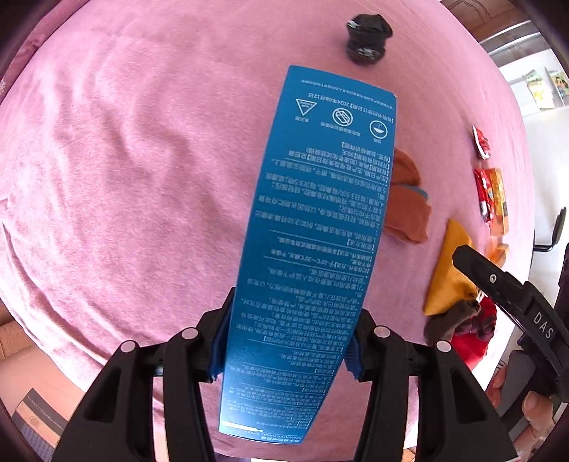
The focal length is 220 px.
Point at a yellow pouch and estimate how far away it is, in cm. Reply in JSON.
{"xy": [448, 269], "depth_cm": 21.0}
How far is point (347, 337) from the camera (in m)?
0.071
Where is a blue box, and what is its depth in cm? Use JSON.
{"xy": [309, 248], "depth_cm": 6.8}
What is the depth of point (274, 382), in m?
0.072
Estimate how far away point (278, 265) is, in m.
0.068
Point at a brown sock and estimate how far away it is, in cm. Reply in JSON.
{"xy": [405, 202], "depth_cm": 17.5}
